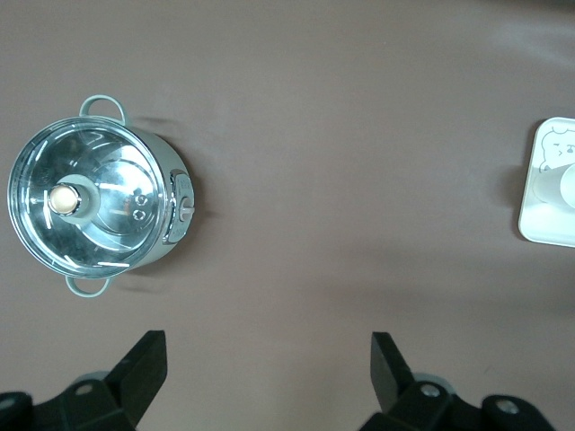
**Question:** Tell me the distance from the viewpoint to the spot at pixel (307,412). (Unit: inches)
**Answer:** About 26.3 in

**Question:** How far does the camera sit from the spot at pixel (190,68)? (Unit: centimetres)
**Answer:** About 62.7 cm

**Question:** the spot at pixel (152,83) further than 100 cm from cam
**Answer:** No

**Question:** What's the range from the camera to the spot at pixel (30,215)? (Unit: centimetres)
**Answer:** About 54.1 cm

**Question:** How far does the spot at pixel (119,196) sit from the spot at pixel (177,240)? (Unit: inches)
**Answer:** About 4.9 in

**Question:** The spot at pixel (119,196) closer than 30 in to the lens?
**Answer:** Yes

